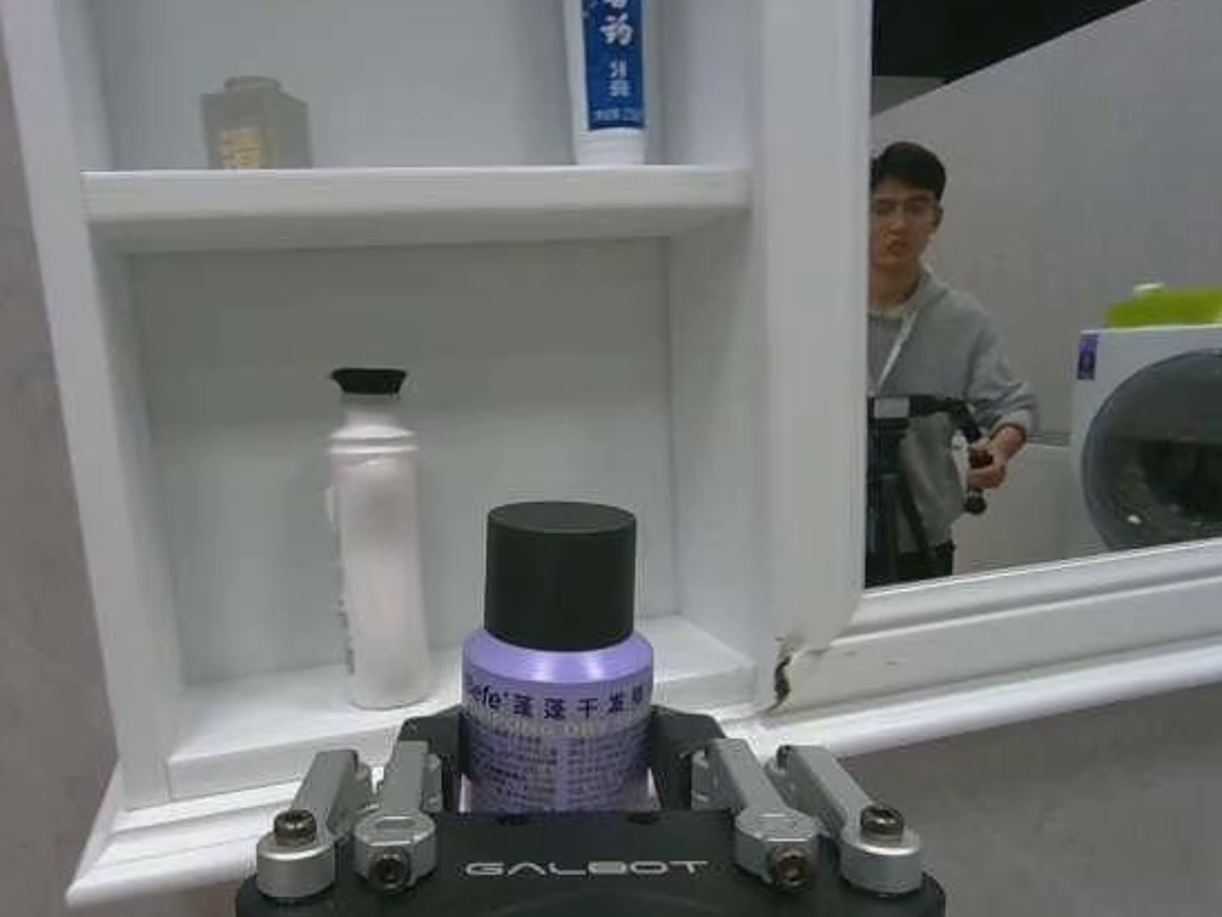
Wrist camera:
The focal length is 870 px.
Measure longest side of the white bottle seen at (371, 498).
5.7 in

What width must the gripper clear to close on the white bottle seen at (371, 498)?
1.3 in

Is the purple bottle seen at (556, 665) nearer the camera than the white bottle seen at (371, 498), or is it the reverse?
the purple bottle

how far is it the shelf lip seen at (154, 210) to the purple bottle seen at (556, 665)
9.4 in

How far into the scene is the shelf lip seen at (154, 210), counting from the camera?
12.2 in

